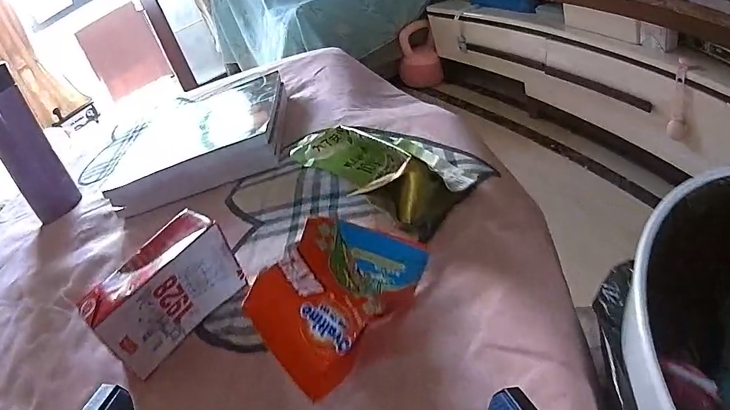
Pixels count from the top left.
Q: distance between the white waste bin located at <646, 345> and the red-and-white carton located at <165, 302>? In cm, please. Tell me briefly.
Approximately 21.2 cm.
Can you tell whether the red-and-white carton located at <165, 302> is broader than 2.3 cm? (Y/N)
Y
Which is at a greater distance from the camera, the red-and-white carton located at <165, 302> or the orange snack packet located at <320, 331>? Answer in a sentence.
The farther one is the red-and-white carton.
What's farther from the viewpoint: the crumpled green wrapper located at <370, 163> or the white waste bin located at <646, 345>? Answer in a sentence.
I think the crumpled green wrapper.
